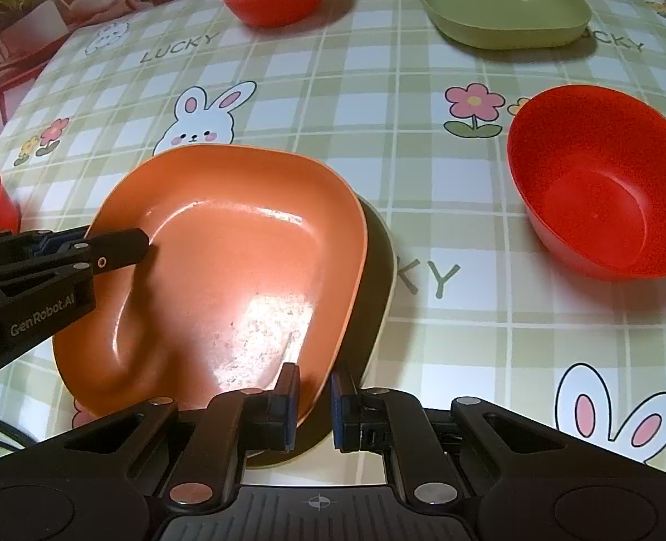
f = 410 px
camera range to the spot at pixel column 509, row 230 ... 22.3 cm
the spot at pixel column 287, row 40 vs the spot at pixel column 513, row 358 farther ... the spot at pixel column 287, row 40
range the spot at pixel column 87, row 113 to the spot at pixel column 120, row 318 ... 30.5 cm
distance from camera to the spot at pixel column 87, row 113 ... 36.9 cm
